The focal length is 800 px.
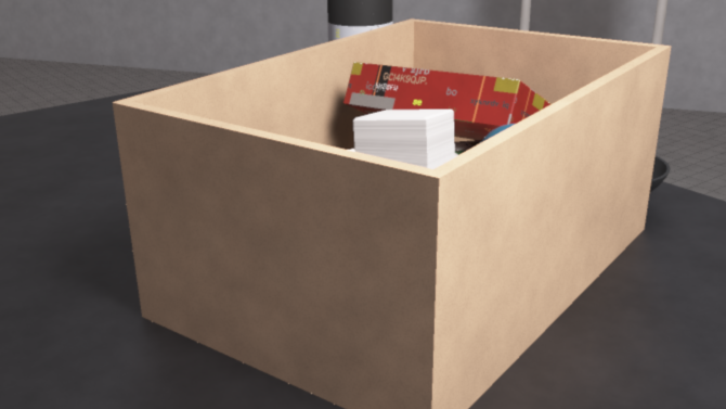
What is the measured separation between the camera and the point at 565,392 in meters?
0.522

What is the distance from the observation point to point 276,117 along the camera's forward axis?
678 millimetres

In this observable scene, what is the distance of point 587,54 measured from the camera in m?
0.726

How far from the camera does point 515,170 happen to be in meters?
0.482

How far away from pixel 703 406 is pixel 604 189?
0.187 m

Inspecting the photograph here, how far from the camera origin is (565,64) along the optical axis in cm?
74.1

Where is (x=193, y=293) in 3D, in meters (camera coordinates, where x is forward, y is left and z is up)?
(0.563, 0.120, -0.063)

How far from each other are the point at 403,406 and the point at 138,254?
9.35 inches

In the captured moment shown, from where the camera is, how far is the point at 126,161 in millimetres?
560

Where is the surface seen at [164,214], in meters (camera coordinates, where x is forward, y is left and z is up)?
(0.554, 0.139, -0.007)

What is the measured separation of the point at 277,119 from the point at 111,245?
20.1 centimetres

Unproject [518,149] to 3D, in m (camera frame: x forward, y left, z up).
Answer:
(0.479, -0.092, 0.033)

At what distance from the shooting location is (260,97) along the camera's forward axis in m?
0.656

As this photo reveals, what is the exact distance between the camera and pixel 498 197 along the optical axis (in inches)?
18.58

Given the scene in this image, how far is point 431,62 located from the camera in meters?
0.823
